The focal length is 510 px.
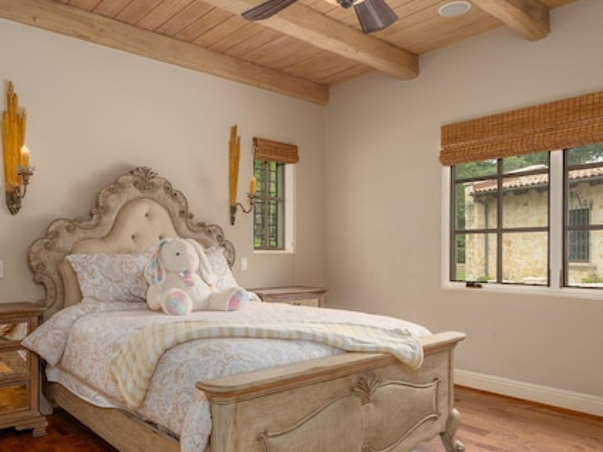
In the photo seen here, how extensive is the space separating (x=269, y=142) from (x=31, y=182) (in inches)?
85.2

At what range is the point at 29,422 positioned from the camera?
285 cm

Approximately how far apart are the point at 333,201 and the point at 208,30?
6.88 feet

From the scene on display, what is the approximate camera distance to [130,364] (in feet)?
6.91

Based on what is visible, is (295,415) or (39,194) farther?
(39,194)

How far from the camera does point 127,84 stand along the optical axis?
3.86 m

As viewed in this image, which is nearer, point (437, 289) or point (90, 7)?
point (90, 7)

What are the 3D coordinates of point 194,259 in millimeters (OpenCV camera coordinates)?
(-687, 214, 3191)

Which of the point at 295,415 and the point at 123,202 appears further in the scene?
the point at 123,202

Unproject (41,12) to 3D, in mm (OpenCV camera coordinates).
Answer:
(-1745, -1435, 3364)

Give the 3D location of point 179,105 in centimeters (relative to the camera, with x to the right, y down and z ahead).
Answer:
(-101, -99, 418)

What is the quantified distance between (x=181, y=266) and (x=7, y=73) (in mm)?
1735

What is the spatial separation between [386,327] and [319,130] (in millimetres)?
3135

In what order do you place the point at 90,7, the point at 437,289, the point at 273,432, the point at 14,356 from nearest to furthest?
the point at 273,432 → the point at 14,356 → the point at 90,7 → the point at 437,289

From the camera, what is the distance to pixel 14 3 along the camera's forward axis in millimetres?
3248

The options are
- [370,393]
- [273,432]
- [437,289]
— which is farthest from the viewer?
[437,289]

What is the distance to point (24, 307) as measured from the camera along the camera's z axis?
291 cm

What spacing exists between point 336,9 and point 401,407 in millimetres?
2682

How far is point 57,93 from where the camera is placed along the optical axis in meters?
3.48

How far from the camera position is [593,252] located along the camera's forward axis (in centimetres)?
373

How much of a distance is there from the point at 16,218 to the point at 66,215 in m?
0.34

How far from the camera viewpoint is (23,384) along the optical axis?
2.88 m

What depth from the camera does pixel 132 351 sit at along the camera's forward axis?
214 centimetres
